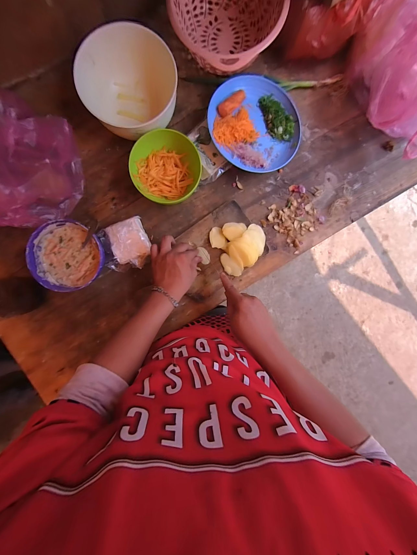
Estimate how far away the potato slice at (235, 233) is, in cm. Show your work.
Edge pixels: (221, 228), (247, 228)
Actual span ≈ 6.2 cm
Apparent span = 247 - 221 = 26 px
Focal length ≈ 210 px
Distance from the camera = focal length * actual span / apparent span = 210 * 6.2 / 26 = 50.1 cm
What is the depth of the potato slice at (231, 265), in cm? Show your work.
Edge pixels: (220, 255), (240, 275)
Actual span ≈ 7.0 cm
Apparent span = sqrt((240 - 220)^2 + (275 - 255)^2) = 28 px
Distance from the camera = focal length * actual span / apparent span = 210 * 7.0 / 28 = 52.5 cm
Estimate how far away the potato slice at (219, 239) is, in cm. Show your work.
Edge pixels: (218, 227), (218, 249)
Actual span ≈ 5.4 cm
Apparent span = 249 - 227 = 22 px
Distance from the camera = focal length * actual span / apparent span = 210 * 5.4 / 22 = 51.5 cm
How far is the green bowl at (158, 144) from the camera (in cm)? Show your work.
Edge pixels: (166, 128), (166, 205)
Actual span ≈ 17.3 cm
Apparent span = 205 - 128 = 77 px
Distance from the camera = focal length * actual span / apparent span = 210 * 17.3 / 77 = 47.2 cm
